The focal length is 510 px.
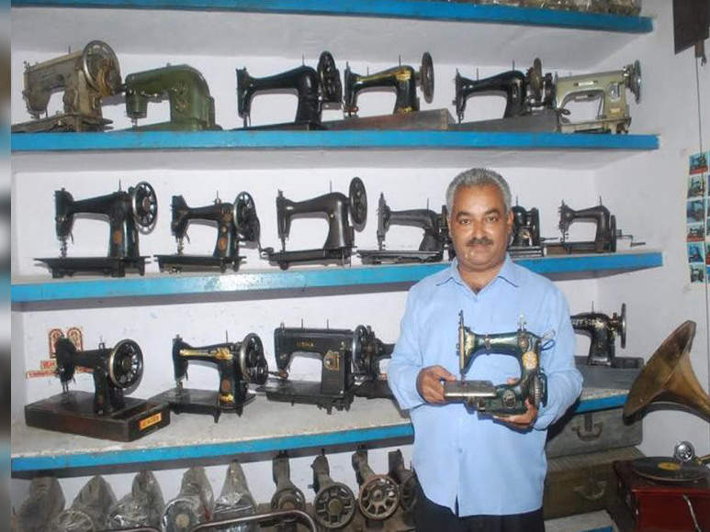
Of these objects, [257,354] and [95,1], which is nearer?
[95,1]

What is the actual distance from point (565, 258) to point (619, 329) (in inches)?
21.9

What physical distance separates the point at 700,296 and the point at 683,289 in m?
0.10

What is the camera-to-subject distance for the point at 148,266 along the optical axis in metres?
2.53

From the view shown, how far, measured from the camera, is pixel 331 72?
2.27 metres

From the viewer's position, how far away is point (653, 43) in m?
2.44

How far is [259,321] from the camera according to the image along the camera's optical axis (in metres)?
2.62

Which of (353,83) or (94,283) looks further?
(353,83)

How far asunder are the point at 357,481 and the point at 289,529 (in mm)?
419

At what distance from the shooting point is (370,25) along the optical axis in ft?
7.26

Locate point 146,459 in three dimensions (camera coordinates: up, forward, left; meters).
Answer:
(-0.74, 1.96, 0.79)

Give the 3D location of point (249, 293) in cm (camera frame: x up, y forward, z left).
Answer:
(-14, 260, 53)

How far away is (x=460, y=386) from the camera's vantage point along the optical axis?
5.19 feet

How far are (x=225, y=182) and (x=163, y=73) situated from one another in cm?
56

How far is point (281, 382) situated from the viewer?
7.92 ft

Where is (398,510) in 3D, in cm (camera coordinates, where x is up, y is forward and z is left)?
(-114, 236, -20)

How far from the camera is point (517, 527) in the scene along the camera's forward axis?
1.75 m

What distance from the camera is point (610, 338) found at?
2527 millimetres

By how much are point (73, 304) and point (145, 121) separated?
94 centimetres

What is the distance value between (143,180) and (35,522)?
155cm
